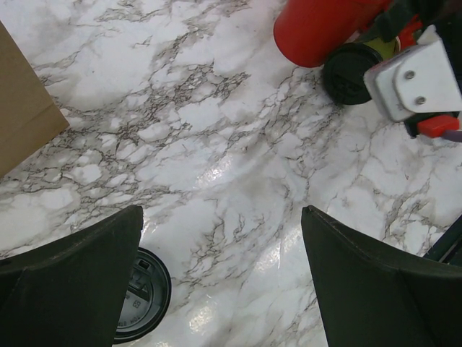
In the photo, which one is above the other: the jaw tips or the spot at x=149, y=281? The jaw tips.
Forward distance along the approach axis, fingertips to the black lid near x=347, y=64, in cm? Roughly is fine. 29cm forward.
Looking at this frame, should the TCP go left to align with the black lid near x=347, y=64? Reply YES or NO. NO.
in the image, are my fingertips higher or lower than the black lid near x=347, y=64 Lower.
